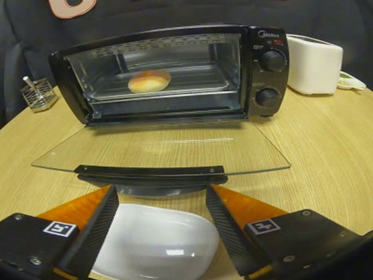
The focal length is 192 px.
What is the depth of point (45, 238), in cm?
6.1
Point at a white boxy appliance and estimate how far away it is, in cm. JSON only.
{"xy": [314, 65], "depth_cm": 28.9}
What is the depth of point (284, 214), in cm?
7.9
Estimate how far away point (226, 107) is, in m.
0.310
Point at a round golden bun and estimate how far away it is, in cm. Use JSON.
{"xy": [149, 81], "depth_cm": 32.6}
